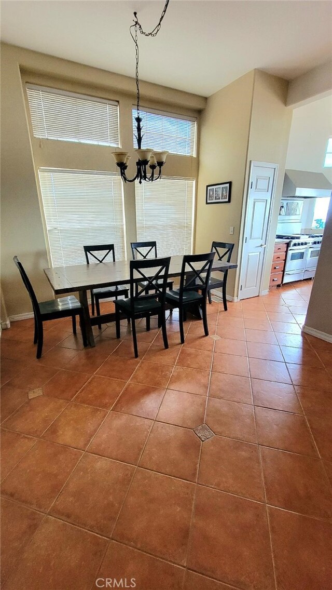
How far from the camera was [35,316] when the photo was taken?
8.06ft

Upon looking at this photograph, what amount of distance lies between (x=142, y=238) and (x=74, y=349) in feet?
7.59

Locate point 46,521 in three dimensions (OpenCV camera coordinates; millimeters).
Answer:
(-586, 1112, 1182)

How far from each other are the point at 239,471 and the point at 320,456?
52 centimetres

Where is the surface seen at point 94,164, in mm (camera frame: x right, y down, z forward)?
(-1054, -1914, 3521)

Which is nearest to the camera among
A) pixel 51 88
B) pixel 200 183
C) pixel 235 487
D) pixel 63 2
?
pixel 235 487

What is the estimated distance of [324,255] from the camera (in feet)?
8.86

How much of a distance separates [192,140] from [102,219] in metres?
2.19

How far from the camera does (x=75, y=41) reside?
103 inches

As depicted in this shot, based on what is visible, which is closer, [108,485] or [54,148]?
[108,485]

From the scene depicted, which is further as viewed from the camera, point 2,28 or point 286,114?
point 286,114

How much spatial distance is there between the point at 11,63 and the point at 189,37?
200 centimetres

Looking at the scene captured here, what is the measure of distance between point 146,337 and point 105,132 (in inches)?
120

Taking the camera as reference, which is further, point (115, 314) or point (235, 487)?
point (115, 314)

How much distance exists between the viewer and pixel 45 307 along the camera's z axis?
256 cm

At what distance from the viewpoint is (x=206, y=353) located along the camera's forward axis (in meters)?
2.57

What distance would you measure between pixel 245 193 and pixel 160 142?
1680 millimetres

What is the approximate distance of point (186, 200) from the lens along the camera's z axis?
4.48 meters

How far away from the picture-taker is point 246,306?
3873 mm

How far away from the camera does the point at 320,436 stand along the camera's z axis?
1.61 metres

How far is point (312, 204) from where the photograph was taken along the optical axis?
5.62 meters

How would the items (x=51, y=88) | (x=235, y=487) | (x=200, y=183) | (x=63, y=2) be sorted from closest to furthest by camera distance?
(x=235, y=487), (x=63, y=2), (x=51, y=88), (x=200, y=183)

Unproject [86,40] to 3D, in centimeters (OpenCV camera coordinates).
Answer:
(-86, -275, 260)
